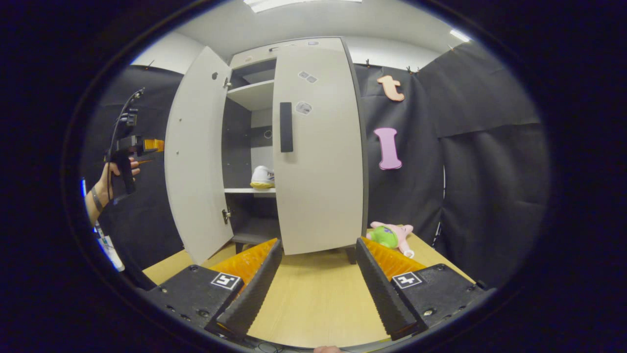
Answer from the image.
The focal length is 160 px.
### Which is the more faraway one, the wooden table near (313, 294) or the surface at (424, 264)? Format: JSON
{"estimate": "surface at (424, 264)"}

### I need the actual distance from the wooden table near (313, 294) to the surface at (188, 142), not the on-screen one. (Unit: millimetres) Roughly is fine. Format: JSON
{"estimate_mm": 602}

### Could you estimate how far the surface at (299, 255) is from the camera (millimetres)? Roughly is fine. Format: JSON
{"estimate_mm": 566}

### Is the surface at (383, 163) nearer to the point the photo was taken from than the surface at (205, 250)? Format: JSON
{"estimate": false}

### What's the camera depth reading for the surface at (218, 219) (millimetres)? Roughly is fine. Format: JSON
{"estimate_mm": 438}

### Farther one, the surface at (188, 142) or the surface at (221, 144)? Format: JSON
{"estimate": "surface at (221, 144)"}

